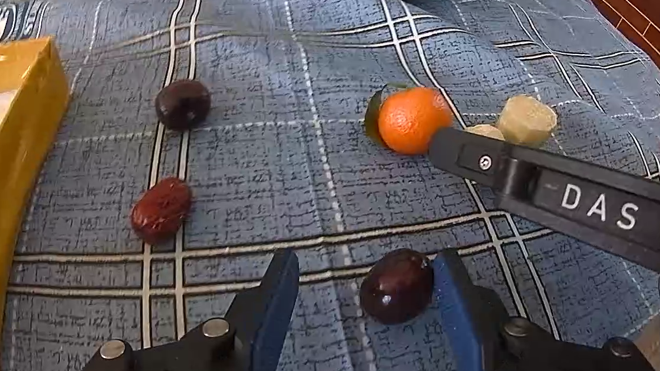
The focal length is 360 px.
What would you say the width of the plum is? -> Approximately 0.029 m
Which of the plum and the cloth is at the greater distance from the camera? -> The cloth
